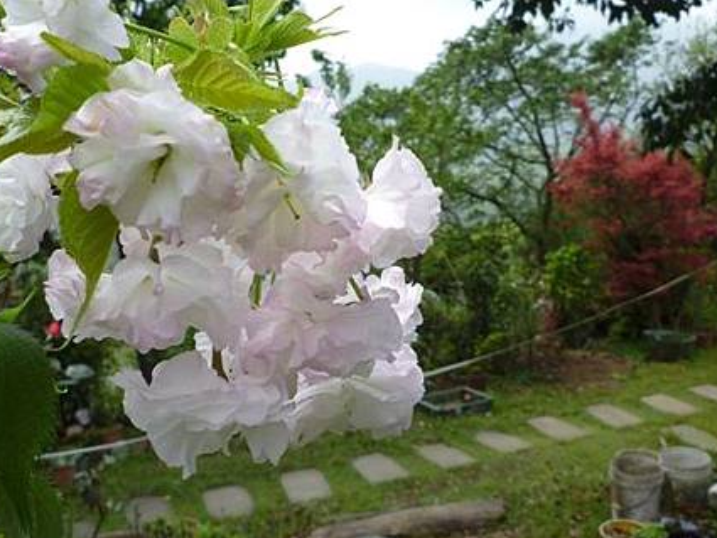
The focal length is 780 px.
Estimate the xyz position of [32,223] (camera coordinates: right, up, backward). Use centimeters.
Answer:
(-13, 2, -32)

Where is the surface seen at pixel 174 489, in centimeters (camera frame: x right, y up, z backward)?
(-84, -101, -366)

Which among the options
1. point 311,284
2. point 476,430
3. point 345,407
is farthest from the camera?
point 476,430

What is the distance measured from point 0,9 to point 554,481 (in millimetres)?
3499

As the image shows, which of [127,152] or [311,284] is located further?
[311,284]

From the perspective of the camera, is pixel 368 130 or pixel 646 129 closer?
pixel 646 129

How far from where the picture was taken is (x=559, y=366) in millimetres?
5008

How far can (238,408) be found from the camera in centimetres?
30

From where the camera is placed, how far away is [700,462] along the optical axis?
3.23 metres

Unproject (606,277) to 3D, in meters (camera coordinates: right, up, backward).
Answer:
(1.70, -0.06, -5.25)

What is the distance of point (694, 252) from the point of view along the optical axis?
5142mm

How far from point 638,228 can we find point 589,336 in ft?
2.69

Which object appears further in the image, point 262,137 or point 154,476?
point 154,476

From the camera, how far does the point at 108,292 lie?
0.96ft

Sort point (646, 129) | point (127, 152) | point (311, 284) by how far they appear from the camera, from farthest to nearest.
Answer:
point (646, 129) → point (311, 284) → point (127, 152)

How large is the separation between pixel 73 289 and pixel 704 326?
5357 mm

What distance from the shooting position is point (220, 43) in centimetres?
30

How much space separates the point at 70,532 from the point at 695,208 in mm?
4279

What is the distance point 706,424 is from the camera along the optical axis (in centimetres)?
387

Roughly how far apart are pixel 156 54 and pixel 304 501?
3.31 m

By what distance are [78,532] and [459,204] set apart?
3.48 meters

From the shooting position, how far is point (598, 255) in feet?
17.3

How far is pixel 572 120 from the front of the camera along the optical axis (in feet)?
19.7
